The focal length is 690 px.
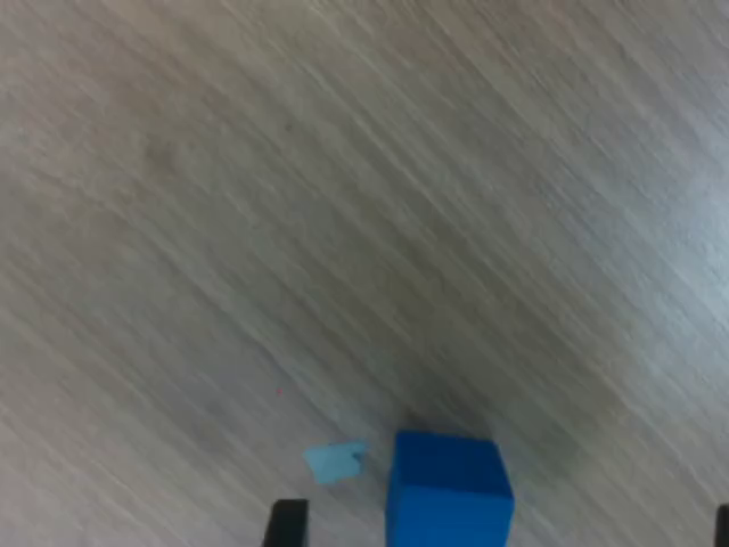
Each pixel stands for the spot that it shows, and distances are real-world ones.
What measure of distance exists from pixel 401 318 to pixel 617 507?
7.7 centimetres

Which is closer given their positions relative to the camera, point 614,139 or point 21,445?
point 614,139

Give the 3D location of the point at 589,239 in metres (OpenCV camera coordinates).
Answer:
(0.053, -0.008, 0.164)

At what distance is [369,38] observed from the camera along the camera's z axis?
152mm

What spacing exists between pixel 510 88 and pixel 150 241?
0.296 feet

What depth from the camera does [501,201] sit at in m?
0.162

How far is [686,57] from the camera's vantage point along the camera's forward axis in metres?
0.152

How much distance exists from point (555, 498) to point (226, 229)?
109mm

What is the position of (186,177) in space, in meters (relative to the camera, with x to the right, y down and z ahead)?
(-0.041, -0.023, 0.161)

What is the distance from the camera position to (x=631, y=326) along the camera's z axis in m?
0.169

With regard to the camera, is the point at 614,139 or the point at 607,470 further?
the point at 607,470

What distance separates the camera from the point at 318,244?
0.542 feet

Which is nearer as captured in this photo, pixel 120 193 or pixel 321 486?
pixel 120 193

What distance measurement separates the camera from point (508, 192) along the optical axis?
0.528 feet

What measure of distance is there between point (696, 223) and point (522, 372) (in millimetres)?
53

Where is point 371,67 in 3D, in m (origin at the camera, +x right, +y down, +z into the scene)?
(0.002, -0.046, 0.154)

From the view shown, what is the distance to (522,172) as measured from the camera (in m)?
0.160

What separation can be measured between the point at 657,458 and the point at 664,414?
1.2 cm

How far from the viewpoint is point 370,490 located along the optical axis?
183 millimetres

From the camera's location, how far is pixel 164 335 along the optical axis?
172 mm
